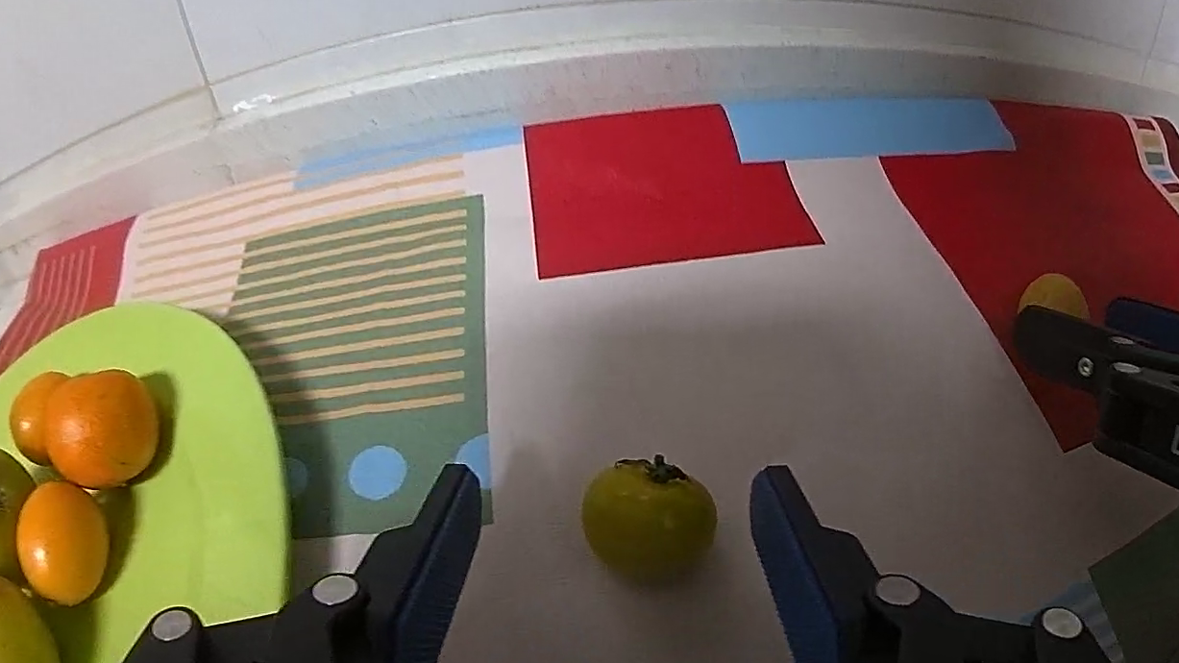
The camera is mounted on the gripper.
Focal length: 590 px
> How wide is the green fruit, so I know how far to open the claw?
About 0.031 meters
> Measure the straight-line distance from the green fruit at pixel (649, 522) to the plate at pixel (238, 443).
About 0.114 meters
